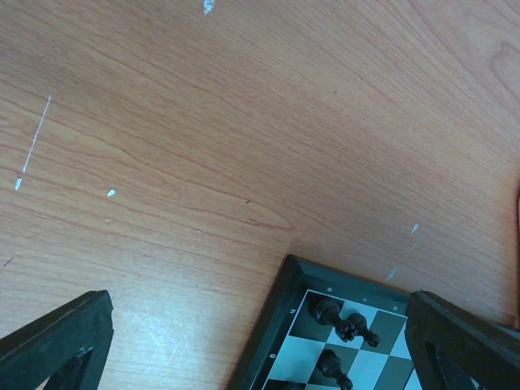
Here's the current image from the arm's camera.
1. Which way to the board @ (288, 341) from the tool tip, left or right? Format: JSON
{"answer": "right"}
2. What is the Euclidean distance from the gripper fingertips to the black pawn @ (329, 363) in mm? Format: JSON
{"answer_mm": 149}
3. Which one, up or down in the camera frame, makes the tool point straight at the board @ (288, 341)? Format: JSON
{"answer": "down"}
4. Given the gripper's current pointing direction, how far ahead of the fingertips is the board @ (288, 341) in mm? Format: JSON
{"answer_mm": 72}
